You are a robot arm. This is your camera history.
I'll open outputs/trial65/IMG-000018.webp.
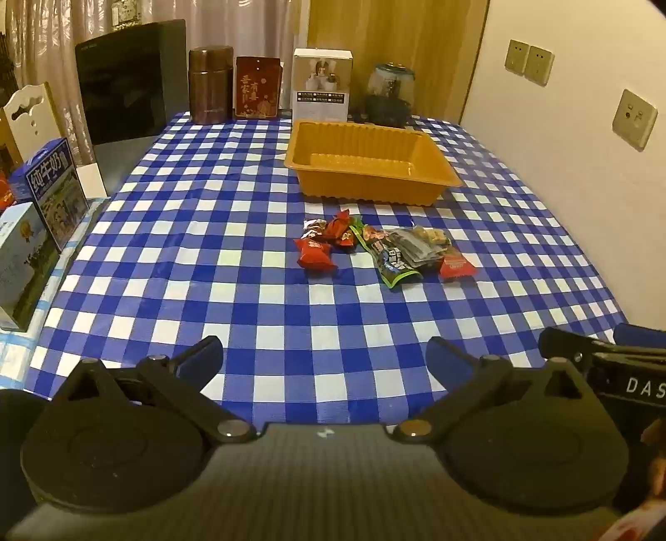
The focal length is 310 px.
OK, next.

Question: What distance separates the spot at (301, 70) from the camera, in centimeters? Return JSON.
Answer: {"estimate_cm": 60.0}

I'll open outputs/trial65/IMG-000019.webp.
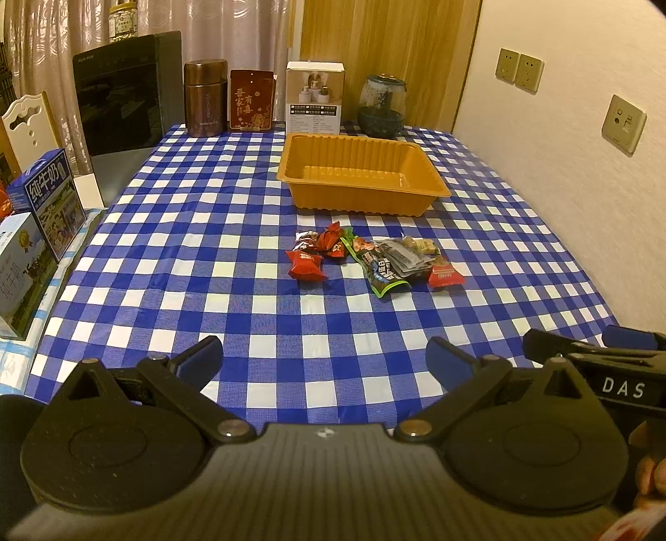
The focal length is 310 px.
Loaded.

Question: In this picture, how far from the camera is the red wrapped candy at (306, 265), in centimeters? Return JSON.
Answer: {"estimate_cm": 35.9}

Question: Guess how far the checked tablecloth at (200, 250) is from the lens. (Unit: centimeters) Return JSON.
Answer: {"estimate_cm": 39.9}

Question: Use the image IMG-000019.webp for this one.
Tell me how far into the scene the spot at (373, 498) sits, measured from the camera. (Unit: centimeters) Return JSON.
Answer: {"estimate_cm": 4.1}

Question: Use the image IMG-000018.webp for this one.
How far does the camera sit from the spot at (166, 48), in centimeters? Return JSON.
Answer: {"estimate_cm": 67.3}

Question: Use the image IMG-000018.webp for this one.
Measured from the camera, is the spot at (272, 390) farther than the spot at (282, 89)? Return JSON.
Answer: {"estimate": false}

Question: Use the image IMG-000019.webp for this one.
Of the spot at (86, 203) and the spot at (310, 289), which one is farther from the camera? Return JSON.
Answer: {"estimate": "spot at (86, 203)"}

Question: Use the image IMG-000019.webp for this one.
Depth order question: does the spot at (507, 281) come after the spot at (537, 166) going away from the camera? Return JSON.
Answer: {"estimate": false}

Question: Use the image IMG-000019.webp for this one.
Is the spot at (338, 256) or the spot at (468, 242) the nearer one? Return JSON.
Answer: {"estimate": "spot at (338, 256)"}

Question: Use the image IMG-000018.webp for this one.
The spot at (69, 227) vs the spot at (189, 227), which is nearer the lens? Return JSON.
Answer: {"estimate": "spot at (189, 227)"}

